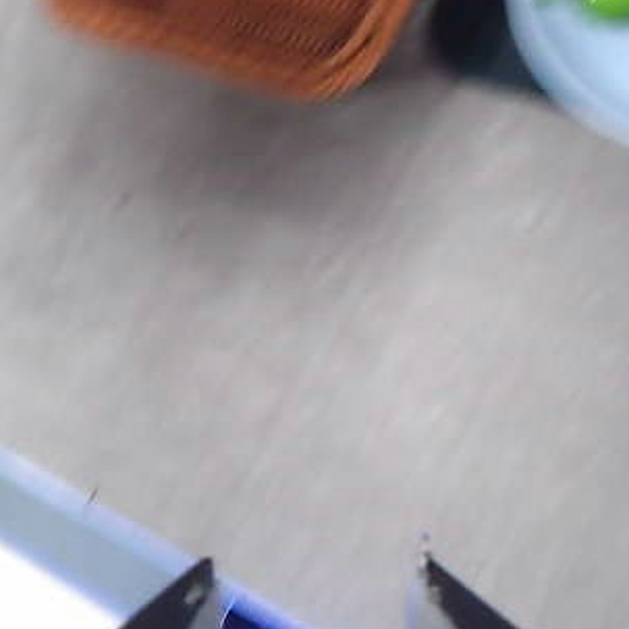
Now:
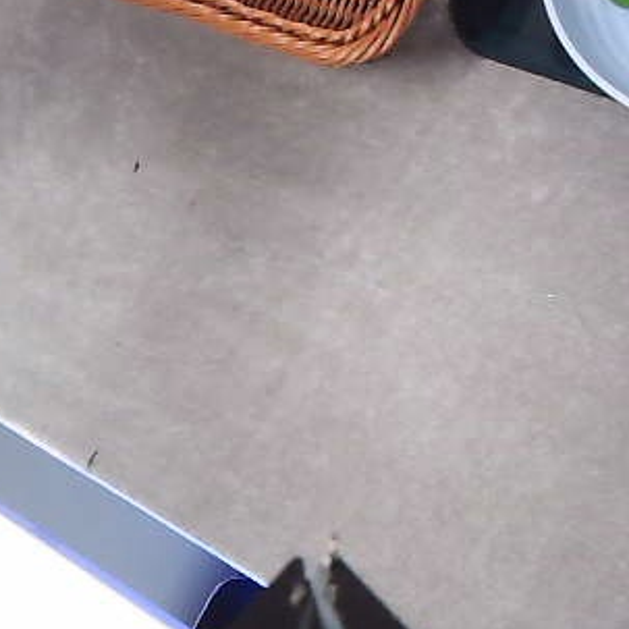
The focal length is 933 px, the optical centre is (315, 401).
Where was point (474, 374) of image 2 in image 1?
[472, 400]
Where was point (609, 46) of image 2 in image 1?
[588, 67]
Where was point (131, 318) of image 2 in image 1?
[125, 355]
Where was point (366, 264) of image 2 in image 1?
[358, 292]
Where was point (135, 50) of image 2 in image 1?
[117, 85]
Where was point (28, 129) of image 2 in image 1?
[13, 168]
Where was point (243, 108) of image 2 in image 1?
[228, 139]
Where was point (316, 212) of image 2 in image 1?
[305, 242]
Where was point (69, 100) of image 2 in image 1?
[53, 138]
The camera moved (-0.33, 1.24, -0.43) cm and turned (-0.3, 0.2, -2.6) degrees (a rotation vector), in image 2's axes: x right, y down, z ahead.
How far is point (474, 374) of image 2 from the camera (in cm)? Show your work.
In image 1: (472, 400)
Lens distortion: small
Without the rotation = (472, 400) rotated by (0.3, -0.2, 2.6) degrees = (469, 402)
Parallax in y = 402 − 374 = 28 px
Pixels from centre = 402 − 401 = 1 px
Depth = (focal length × move down − pixels from centre × move ahead) / parallax = (933 × 1.24 − 1 × (-0.43)) / 28 = (1156.92 − (-0.43)) / 28 = 1157.35 / 28 = 41.3 cm
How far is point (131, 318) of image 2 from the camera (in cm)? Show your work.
In image 1: (125, 355)
Lens distortion: small
Without the rotation = (125, 355) rotated by (0.3, -0.2, 2.6) degrees = (124, 341)
Parallax in y = 341 − 318 = 23 px
Pixels from centre = 341 − 401 = -60 px
Depth = (focal length × move down − pixels from centre × move ahead) / parallax = (933 × 1.24 − (-60) × (-0.43)) / 23 = (1156.92 − 25.8) / 23 = 1131.12 / 23 = 49.2 cm
